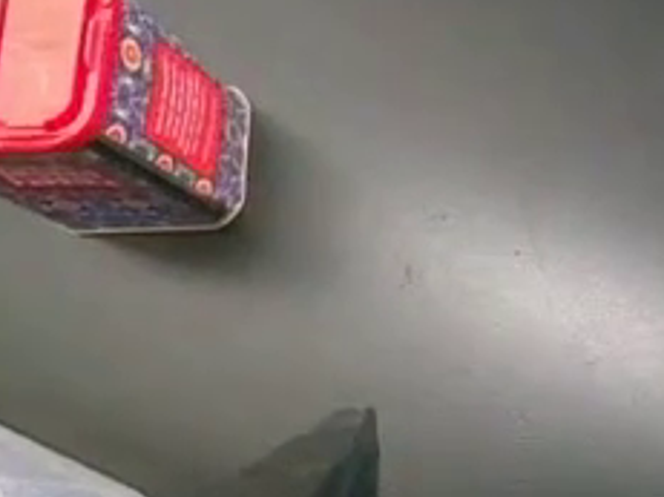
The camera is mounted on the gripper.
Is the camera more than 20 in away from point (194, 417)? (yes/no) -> no
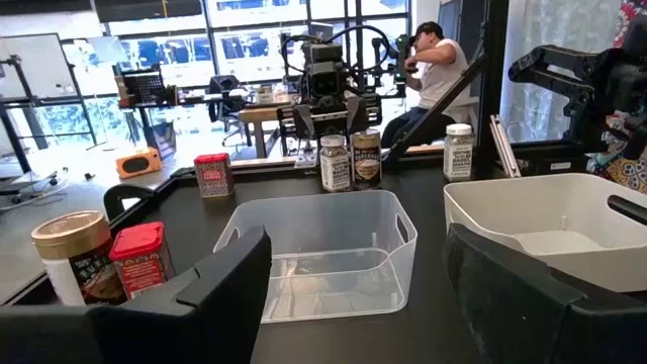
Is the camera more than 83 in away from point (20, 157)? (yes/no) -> yes
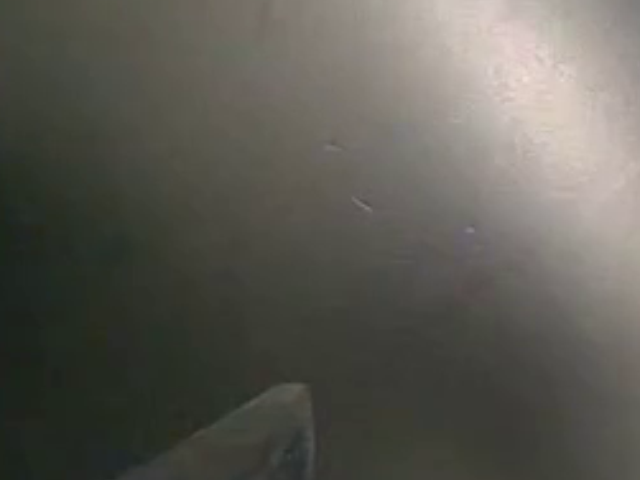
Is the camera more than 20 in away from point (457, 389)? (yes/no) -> no
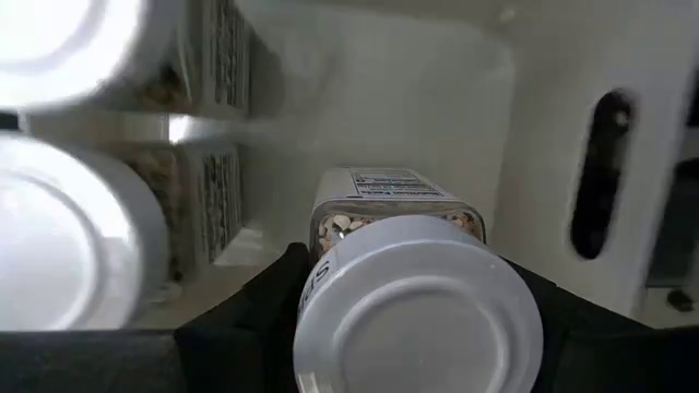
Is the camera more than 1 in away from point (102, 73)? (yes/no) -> yes
